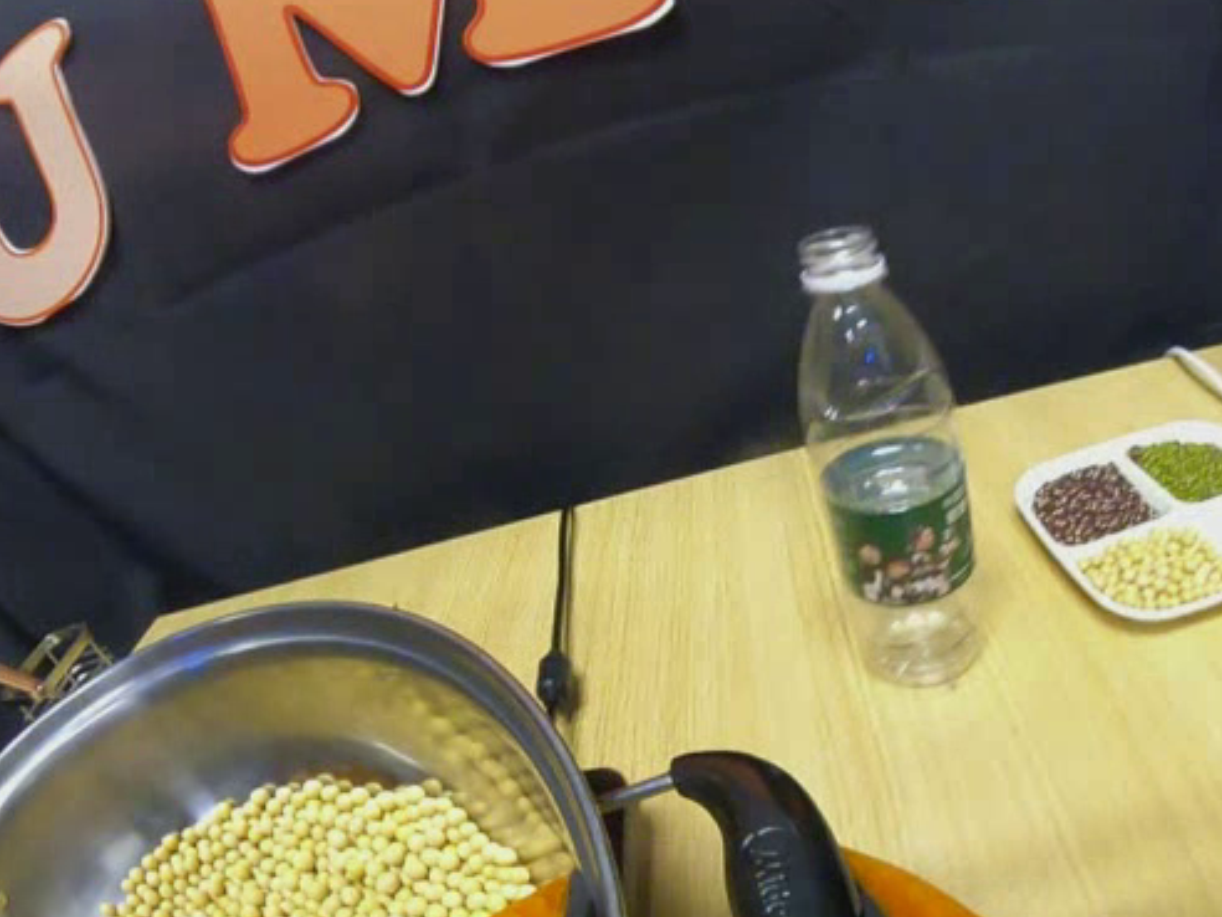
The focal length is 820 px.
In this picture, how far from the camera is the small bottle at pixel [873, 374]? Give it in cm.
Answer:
28.1
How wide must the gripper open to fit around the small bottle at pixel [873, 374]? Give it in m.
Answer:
0.057
